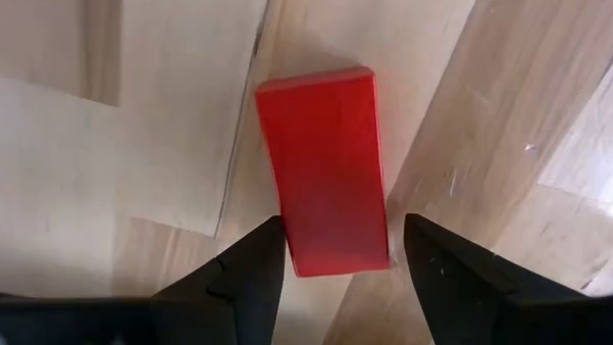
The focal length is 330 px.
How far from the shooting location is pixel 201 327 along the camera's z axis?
4.8cm

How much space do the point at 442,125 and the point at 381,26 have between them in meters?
0.036

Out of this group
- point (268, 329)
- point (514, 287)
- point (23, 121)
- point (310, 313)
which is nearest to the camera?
point (514, 287)

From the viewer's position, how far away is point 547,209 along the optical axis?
0.374ft

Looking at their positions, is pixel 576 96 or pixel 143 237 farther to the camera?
pixel 143 237

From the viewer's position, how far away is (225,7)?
97 millimetres

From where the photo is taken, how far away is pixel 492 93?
0.329 ft

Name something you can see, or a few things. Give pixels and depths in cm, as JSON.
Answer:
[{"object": "red block", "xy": [323, 170], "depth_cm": 9.4}]

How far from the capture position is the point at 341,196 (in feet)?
0.317

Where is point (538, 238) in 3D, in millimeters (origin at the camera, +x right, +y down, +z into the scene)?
(86, 24, 119)

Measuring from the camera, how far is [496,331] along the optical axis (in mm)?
60

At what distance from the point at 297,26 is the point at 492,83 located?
0.062 meters

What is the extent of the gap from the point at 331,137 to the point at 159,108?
0.061 meters

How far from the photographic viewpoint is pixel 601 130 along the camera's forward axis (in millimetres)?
101

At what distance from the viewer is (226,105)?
10.9cm

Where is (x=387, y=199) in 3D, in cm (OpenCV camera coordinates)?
(2.8, 1.0, 11.6)

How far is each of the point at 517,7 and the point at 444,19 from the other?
0.021m

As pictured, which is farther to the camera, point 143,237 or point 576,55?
point 143,237
